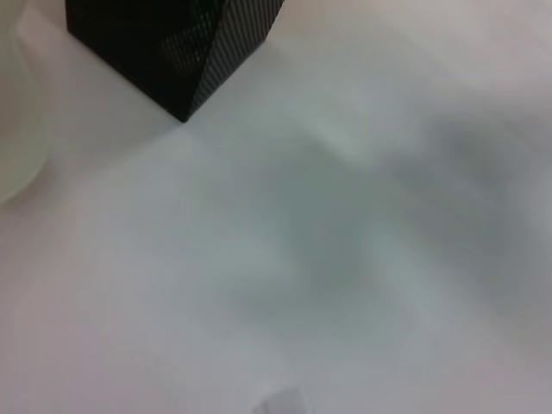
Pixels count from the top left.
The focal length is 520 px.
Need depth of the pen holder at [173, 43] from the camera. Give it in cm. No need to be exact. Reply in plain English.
The z-distance from the camera to the pen holder at [173, 43] is 21 centimeters.

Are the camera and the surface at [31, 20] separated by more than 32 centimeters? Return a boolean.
false

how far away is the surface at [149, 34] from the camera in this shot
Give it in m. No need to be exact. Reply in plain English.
In camera coordinates, the surface at [149, 34] has a depth of 0.21 meters.

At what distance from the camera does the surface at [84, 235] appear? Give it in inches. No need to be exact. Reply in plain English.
The surface at [84, 235] appears at a camera distance of 9 inches.

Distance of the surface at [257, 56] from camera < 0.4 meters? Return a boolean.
true

